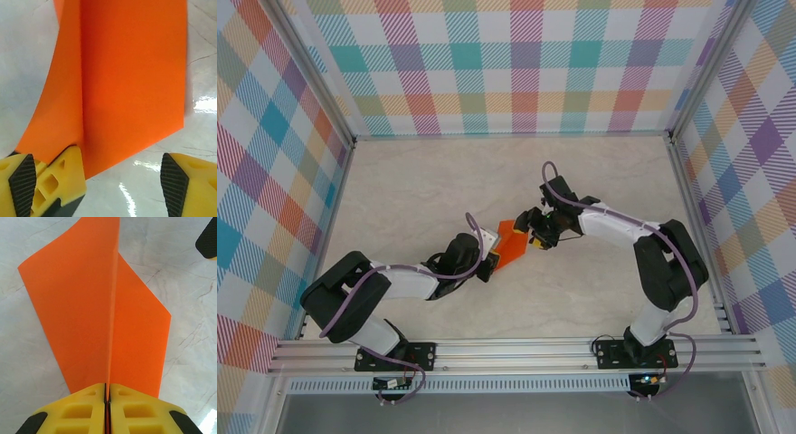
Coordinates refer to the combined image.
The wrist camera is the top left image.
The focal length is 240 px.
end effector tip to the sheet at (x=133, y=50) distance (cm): 7
